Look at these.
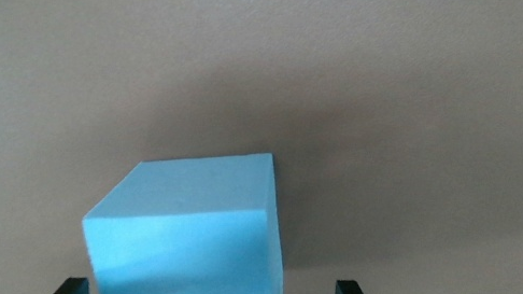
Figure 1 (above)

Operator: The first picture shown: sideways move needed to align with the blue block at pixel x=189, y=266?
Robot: Left 0.6 centimeters
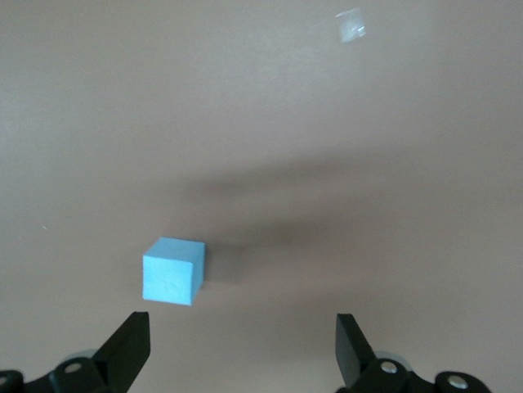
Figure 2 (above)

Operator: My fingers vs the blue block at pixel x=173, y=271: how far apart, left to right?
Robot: Left 10.1 centimeters
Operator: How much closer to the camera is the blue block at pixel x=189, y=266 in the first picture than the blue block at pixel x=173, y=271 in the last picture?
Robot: 25.3 centimeters
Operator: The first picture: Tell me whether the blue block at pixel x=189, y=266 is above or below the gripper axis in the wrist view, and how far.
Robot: Up 2.2 centimeters
